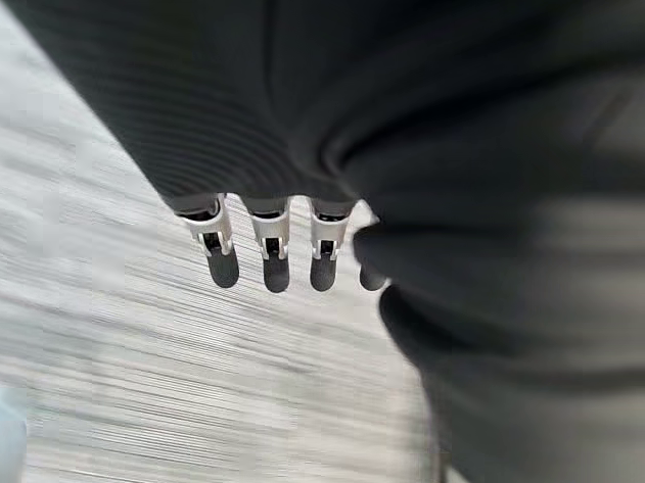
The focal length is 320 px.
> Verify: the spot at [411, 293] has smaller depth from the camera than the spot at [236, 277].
yes
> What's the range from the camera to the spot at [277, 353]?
Depth: 54.5 centimeters.
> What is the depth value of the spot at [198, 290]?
Its depth is about 51.5 centimeters.
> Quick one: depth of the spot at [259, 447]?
Roughly 51.7 centimeters.
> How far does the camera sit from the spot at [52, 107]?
Around 47.4 centimeters.
